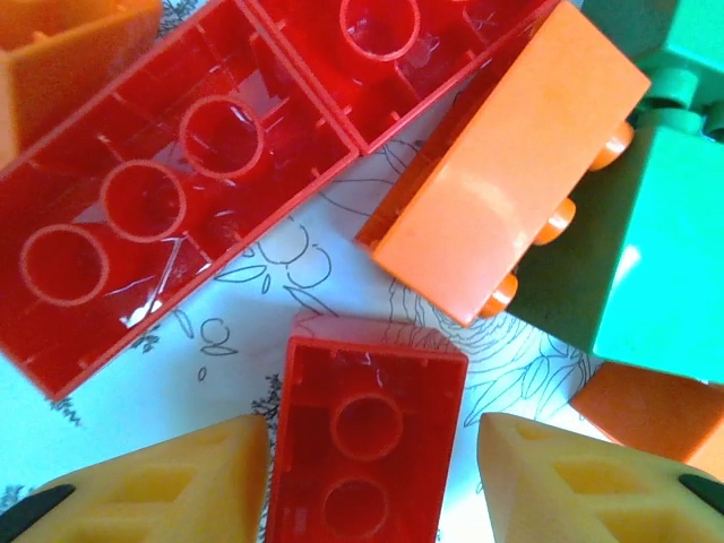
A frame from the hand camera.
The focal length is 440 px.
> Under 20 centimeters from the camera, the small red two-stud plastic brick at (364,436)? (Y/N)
Y
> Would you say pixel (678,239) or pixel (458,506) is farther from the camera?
pixel (458,506)
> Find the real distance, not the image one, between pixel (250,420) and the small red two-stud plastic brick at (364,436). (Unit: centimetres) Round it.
2 centimeters
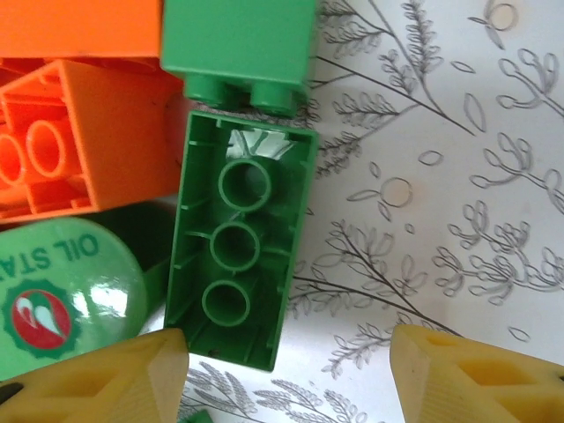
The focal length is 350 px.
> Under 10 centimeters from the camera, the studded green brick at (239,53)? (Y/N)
Y
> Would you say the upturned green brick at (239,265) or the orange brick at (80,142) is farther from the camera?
the upturned green brick
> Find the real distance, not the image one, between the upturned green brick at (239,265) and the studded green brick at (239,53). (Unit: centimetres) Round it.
5 centimeters
